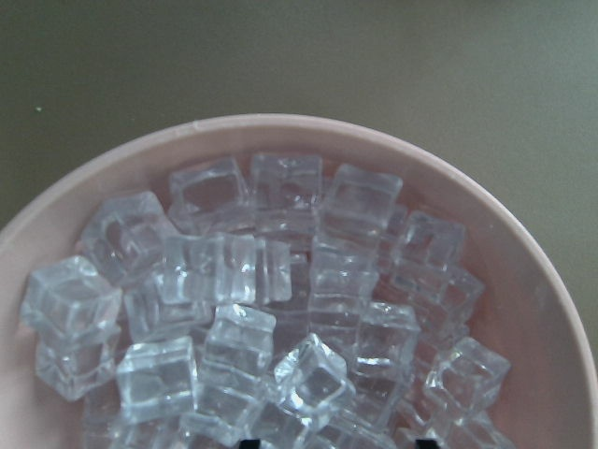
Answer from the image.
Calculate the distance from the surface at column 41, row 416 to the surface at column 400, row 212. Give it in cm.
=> 15 centimeters.
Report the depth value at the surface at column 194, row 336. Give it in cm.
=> 15 centimeters.
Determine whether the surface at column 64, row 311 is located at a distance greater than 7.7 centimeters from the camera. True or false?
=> True.
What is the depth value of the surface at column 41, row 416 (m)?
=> 0.16 meters.
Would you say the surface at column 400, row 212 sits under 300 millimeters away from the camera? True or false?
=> True.
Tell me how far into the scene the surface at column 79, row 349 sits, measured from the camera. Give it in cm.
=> 14 centimeters.
